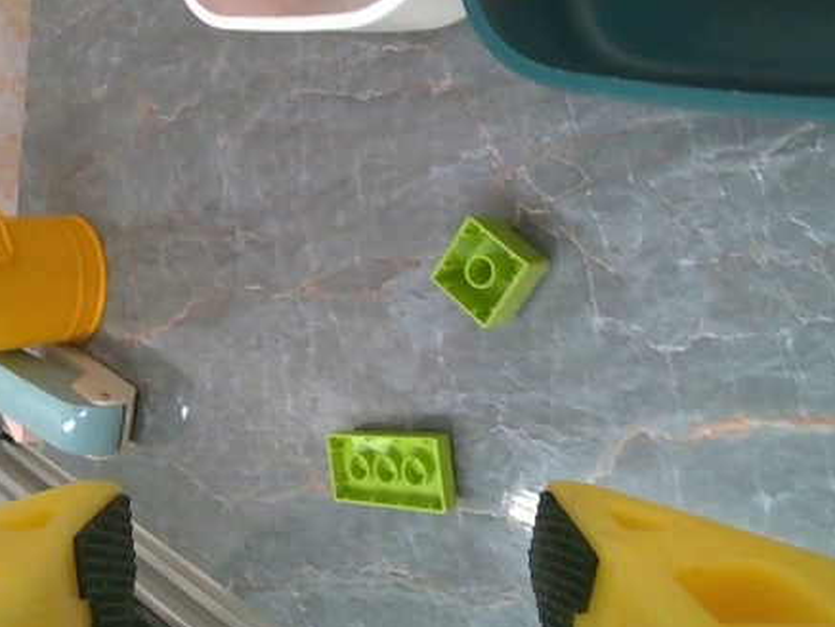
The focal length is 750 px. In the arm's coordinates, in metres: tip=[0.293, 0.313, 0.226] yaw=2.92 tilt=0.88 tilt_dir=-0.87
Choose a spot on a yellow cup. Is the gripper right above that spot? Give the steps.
Yellow cup: pixel (16, 285)
Spot straight below the gripper: (769, 354)
Error right in the image ≈ -0.398 m
Error up in the image ≈ 0.016 m
Image right, in the arm's axes = (cos(yaw), sin(yaw)) = (cos(2.92), sin(2.92)) = (-0.976, 0.220)
Image up, in the arm's axes = (-sin(yaw), cos(yaw)) = (-0.220, -0.976)
Move = error right × image right + error up × image up = -0.398 × (-0.976, 0.220) + 0.016 × (-0.220, -0.976) = (0.385, -0.103) m
Goal = tip + move = (0.293, 0.313) + (0.385, -0.103) = (0.678, 0.210) m
Distance to move = √(0.385² + (-0.103)²) = 0.399 m
Lined up (within 0.02 m)? 0.399 ≥ 0.02, so no
